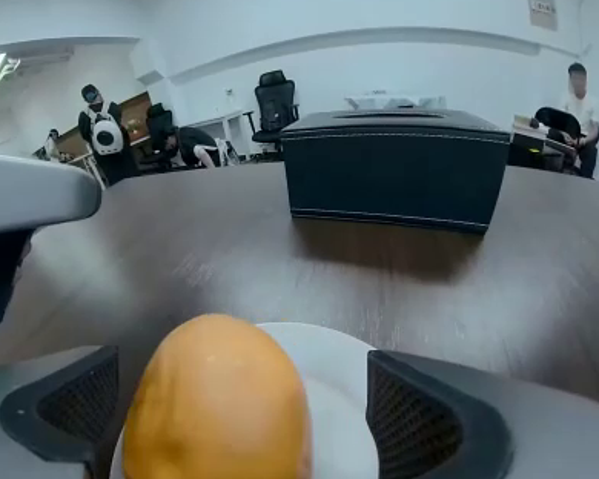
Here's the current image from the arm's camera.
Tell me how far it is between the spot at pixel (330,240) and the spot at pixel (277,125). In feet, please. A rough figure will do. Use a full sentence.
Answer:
distance from the spot at pixel (330,240) to the spot at pixel (277,125) is roughly 10 ft
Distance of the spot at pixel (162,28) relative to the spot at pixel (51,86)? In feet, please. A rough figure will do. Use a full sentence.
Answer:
The estimated distance from the spot at pixel (162,28) to the spot at pixel (51,86) is 12 ft.
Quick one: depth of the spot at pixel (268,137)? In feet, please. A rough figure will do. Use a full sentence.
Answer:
Relative to the camera, the spot at pixel (268,137) sits at a depth of 9 ft.
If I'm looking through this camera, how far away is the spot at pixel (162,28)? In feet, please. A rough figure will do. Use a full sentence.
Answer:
The scene depth at the spot at pixel (162,28) is 8 ft.
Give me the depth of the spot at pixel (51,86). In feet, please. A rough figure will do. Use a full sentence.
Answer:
The distance between the camera and the spot at pixel (51,86) comes out to 9 ft.
